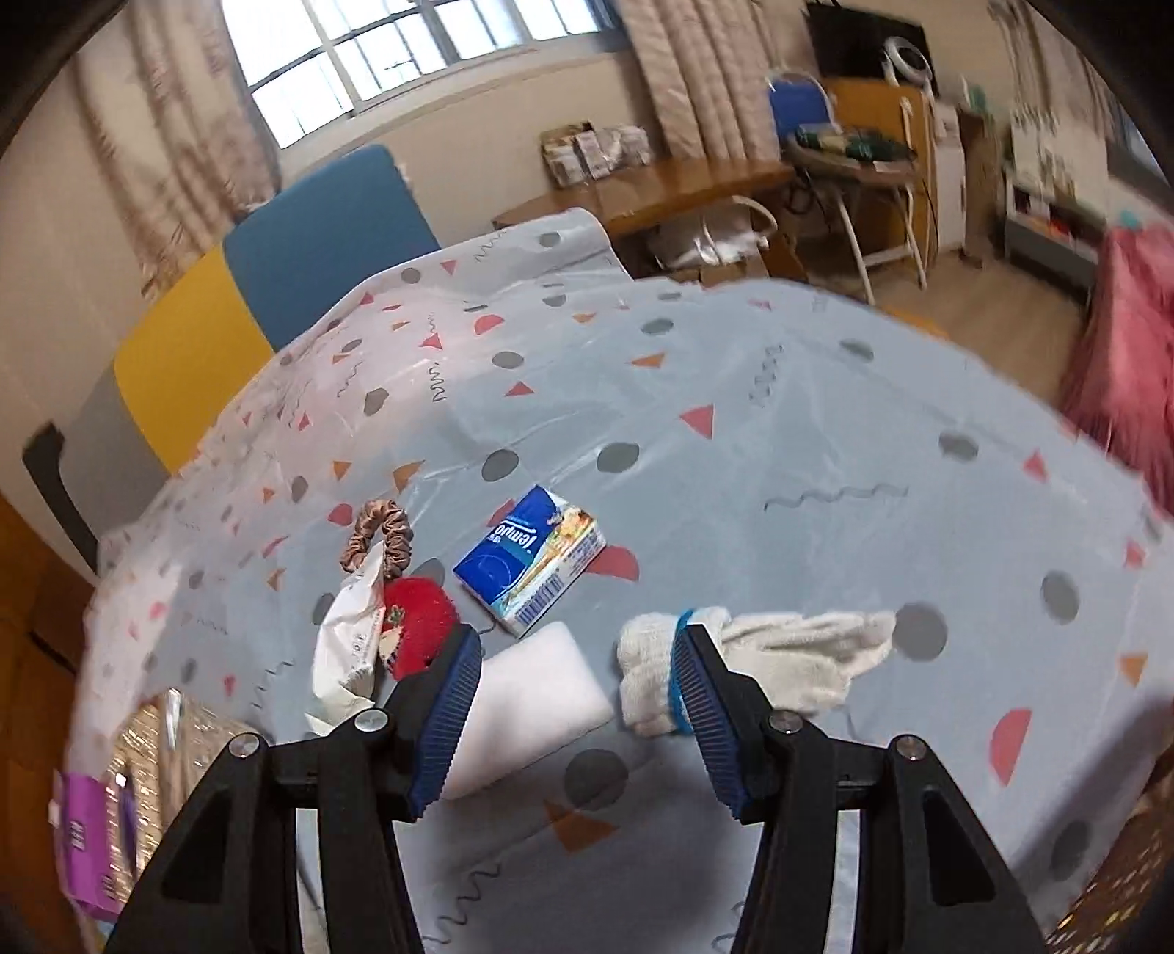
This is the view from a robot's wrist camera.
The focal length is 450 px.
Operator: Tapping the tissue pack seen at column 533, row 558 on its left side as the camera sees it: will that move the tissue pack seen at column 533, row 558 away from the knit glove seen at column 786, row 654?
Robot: No.
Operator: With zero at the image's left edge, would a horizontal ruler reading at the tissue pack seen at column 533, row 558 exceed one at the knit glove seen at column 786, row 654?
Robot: No.
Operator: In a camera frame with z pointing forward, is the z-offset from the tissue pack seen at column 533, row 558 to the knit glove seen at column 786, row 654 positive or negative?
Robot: Negative.
